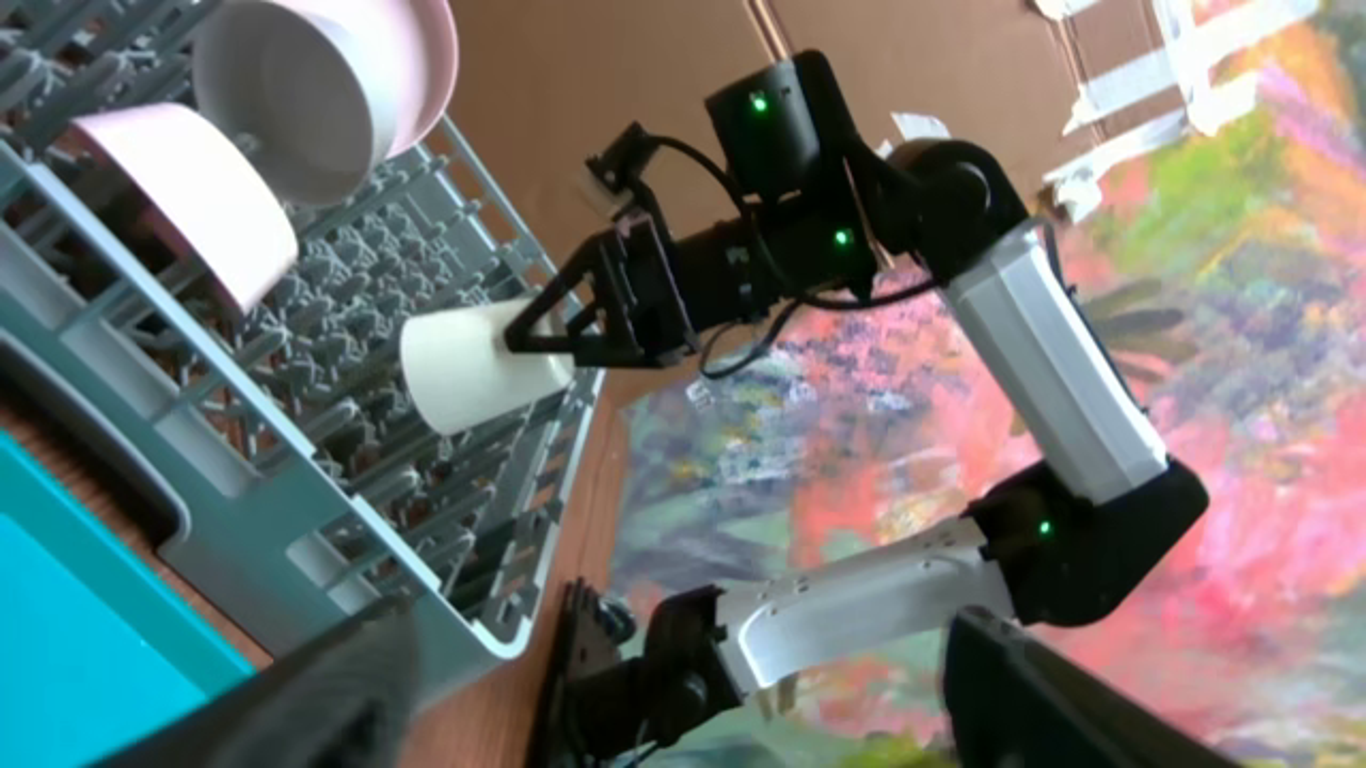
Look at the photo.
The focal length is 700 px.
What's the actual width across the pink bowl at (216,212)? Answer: roughly 55 mm
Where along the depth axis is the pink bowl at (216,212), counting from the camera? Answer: roughly 339 mm
